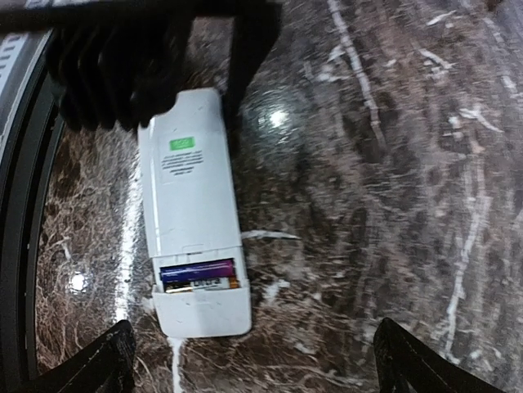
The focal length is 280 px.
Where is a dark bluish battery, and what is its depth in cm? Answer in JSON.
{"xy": [185, 273], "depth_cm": 15.4}
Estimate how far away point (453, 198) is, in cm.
19.7
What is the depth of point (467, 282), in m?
0.187
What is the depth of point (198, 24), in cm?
19.8
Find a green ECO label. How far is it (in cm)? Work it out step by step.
Location: (182, 143)
Opposite edges: (170, 146), (194, 141)
Apparent span = √((194 − 170)² + (146 − 141)²) = 25 px
True span ≈ 1.5 cm
Distance from the camera = focal length × true span / apparent span = 280 × 1.5 / 25 = 16.8 cm
